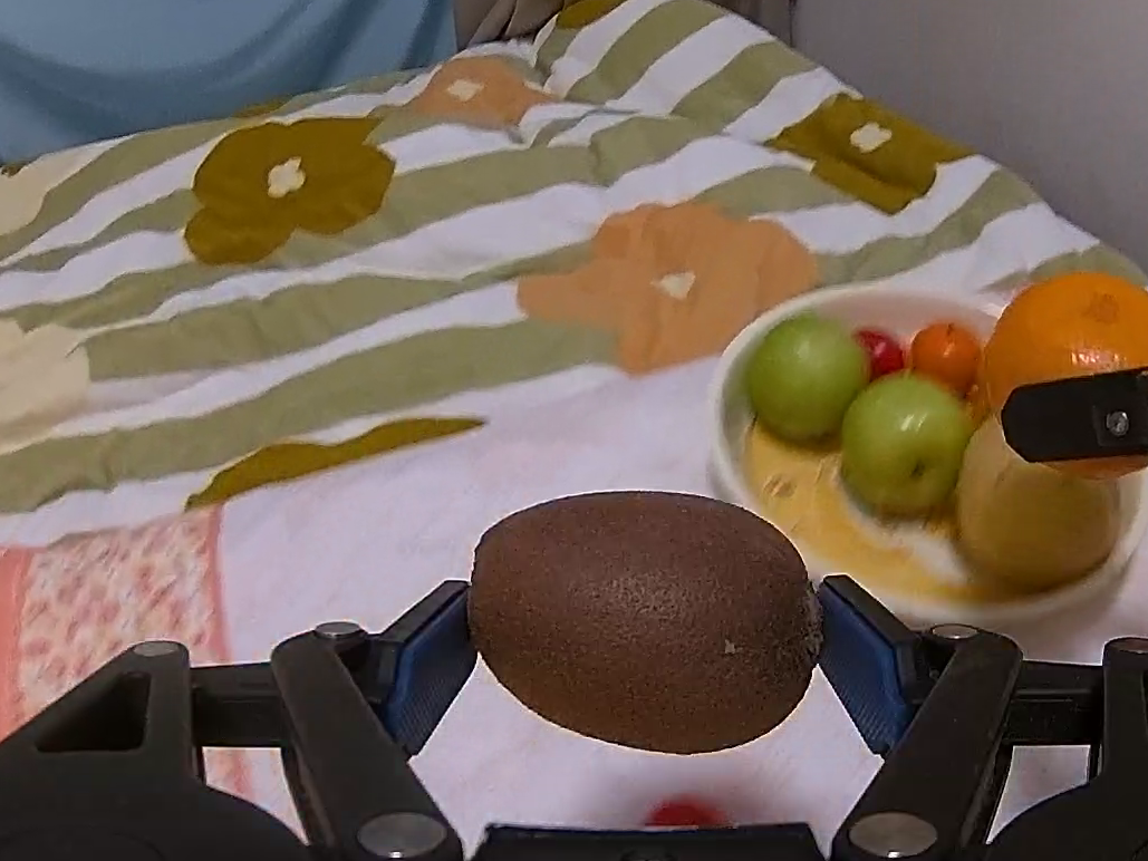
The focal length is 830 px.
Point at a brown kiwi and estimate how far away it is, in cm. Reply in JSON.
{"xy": [647, 621], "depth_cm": 12.8}
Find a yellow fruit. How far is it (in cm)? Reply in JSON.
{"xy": [1038, 515], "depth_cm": 26.8}
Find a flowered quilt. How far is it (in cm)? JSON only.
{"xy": [273, 259], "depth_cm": 79.1}
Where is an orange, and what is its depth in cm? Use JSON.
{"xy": [1088, 331], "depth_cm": 17.7}
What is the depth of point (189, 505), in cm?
58.6
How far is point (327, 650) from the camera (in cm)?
10.0
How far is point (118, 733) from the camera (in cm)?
7.6
